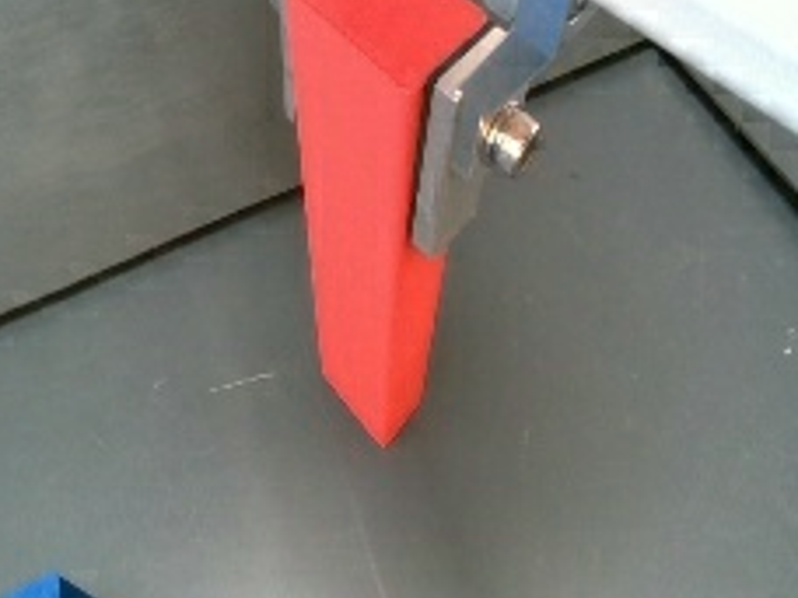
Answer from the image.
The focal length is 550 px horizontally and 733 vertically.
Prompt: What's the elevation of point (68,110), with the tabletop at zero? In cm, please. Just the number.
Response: 5.2

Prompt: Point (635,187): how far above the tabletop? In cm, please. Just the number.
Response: 0.0

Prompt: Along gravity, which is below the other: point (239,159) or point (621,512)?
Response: point (621,512)

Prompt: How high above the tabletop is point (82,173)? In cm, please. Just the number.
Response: 3.4

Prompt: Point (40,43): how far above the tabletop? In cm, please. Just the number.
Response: 7.1

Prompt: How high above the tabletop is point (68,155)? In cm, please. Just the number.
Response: 4.0

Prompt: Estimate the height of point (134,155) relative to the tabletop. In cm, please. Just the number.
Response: 3.3

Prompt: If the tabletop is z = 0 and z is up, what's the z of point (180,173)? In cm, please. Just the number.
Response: 2.4

